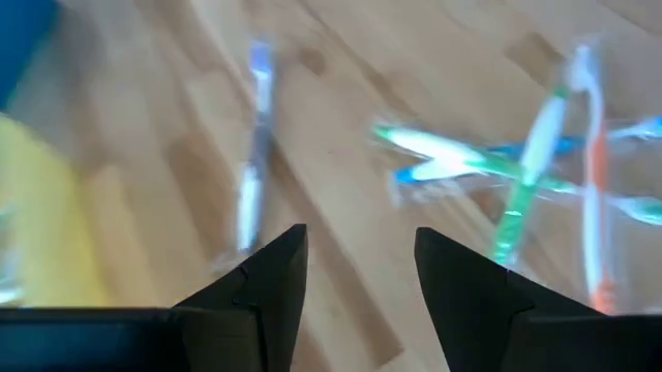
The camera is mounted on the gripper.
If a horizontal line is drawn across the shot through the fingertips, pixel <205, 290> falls below it.
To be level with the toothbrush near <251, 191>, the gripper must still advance 0.134 m.
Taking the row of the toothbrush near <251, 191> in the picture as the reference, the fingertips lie below it.
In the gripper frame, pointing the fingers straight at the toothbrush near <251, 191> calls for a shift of 0.070 m to the left and 0.031 m down.
